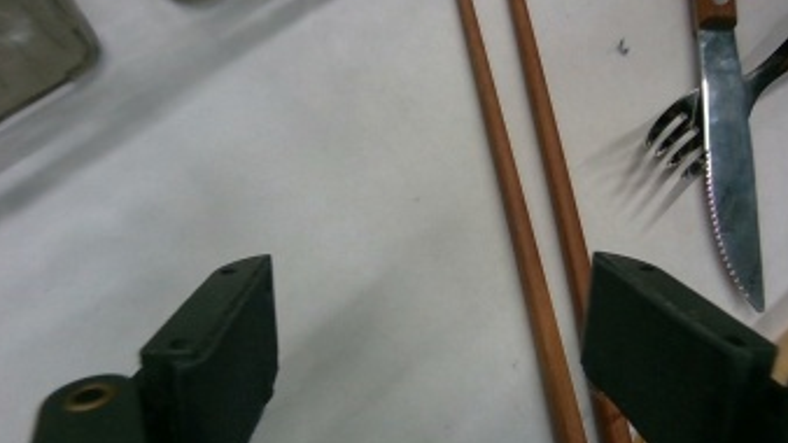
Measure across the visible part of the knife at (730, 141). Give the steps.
True size: about 1.6 cm
Endpoints: (704, 143), (749, 140)
Size in pixels = sqrt((749 - 704)^2 + (143 - 140)^2) = 45 px
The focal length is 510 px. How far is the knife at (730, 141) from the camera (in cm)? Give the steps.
Distance from the camera = focal length * true size / size in pixels = 510 * 1.6 / 45 = 18.1 cm
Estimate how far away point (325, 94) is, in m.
0.163
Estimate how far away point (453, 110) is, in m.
0.168
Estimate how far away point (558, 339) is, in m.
0.147
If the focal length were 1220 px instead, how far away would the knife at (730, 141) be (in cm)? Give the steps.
Distance from the camera = focal length * true size / size in pixels = 1220 * 1.6 / 45 = 43.4 cm
